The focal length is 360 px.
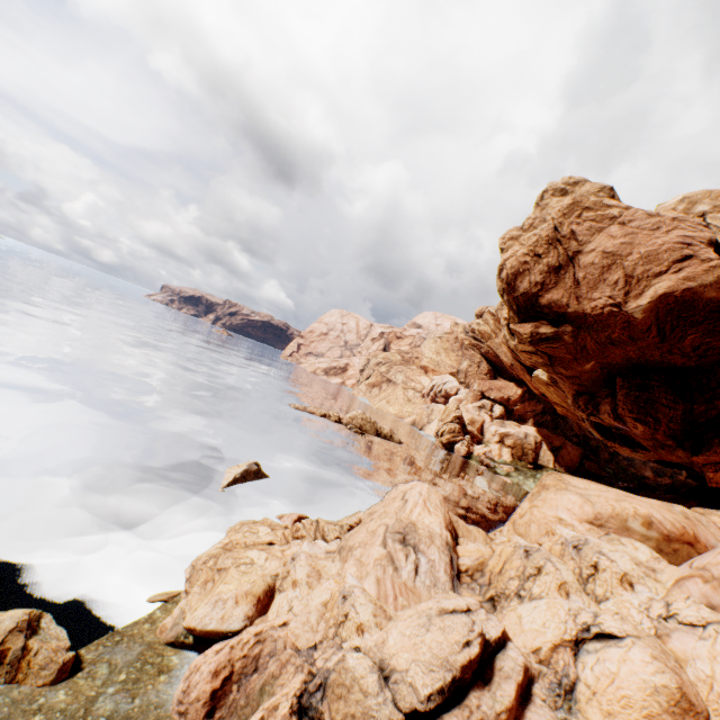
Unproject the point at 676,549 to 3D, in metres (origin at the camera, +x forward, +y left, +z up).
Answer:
(9.05, -7.97, -4.77)

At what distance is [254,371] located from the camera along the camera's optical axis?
6962 cm

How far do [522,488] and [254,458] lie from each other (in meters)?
44.5

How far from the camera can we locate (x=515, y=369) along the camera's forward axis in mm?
71938

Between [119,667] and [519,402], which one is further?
[519,402]

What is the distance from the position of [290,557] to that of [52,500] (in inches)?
404

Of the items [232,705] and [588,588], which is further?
[588,588]

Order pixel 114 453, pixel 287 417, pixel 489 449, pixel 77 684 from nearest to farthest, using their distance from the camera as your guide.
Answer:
pixel 77 684 < pixel 114 453 < pixel 287 417 < pixel 489 449

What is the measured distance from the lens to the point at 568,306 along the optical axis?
34.3 meters

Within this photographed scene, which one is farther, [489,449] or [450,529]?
[489,449]

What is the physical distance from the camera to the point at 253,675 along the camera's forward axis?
738 centimetres

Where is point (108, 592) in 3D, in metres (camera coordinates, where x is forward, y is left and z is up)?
(10.53, 7.36, -6.80)

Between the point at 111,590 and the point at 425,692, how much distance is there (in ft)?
32.7

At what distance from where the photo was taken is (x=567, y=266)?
3503cm

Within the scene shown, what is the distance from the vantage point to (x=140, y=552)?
1252 cm

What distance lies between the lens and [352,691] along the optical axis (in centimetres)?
619

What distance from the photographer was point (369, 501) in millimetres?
25547

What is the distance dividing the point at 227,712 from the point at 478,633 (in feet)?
17.2

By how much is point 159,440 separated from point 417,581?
1949 centimetres

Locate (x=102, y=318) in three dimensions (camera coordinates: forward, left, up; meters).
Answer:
(63.06, 45.03, 7.19)

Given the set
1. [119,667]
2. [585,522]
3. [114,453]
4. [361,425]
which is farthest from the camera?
[361,425]

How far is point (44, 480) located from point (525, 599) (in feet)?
57.5

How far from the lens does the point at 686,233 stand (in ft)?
98.1
